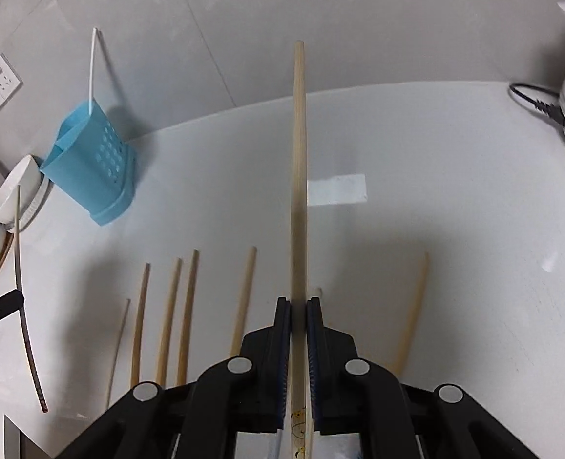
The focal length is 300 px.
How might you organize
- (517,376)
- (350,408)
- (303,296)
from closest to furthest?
1. (350,408)
2. (303,296)
3. (517,376)

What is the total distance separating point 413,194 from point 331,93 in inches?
8.28

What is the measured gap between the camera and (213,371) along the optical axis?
0.249 ft

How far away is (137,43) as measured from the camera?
13.27 inches

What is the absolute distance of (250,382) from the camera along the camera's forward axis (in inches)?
2.98

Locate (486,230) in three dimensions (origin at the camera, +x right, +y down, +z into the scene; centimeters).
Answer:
(18.6, 0.0, 23.0)

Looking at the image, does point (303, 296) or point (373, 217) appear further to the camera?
point (373, 217)

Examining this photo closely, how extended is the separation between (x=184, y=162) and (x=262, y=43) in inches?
7.75

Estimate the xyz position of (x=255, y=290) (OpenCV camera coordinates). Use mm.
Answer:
(-25, 55, 269)

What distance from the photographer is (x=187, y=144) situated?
0.429 metres

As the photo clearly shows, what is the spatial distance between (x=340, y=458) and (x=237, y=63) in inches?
18.13

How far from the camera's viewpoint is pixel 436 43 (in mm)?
305

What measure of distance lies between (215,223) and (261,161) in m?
0.095

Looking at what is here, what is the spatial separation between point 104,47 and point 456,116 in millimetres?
507

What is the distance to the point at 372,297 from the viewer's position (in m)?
0.234

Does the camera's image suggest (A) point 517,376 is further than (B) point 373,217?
No

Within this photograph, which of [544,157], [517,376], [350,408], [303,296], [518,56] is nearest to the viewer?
[350,408]

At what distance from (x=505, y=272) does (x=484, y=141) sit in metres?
0.165

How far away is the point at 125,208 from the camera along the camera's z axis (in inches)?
15.38

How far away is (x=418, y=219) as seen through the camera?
258 millimetres

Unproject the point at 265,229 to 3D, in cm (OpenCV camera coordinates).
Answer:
(-1.7, 0.0, 30.2)

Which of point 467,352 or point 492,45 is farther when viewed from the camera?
point 492,45

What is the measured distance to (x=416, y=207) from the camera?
26.5 cm
